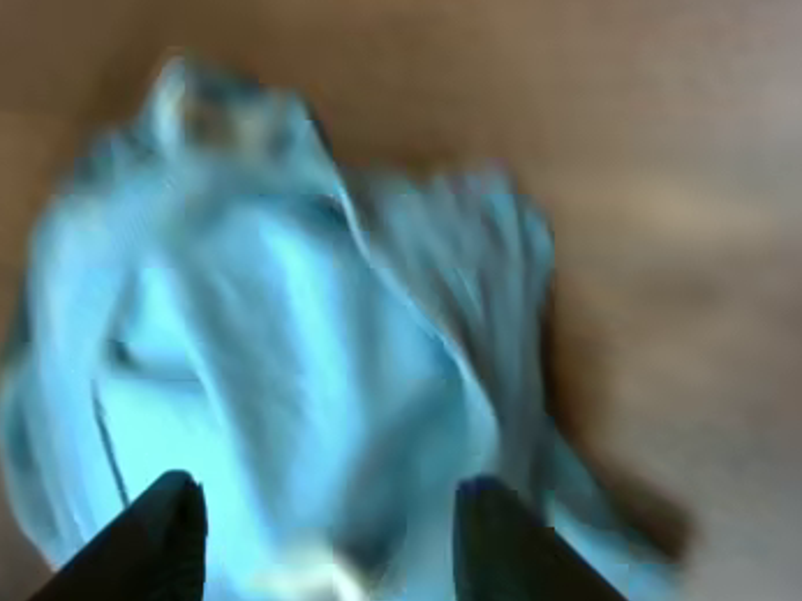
Input: In this image, how far are the gripper's fingertips from the cloth at [273, 343]? [cm] No need to be exact. Tell me briefly.
Output: Roughly 8 centimeters.
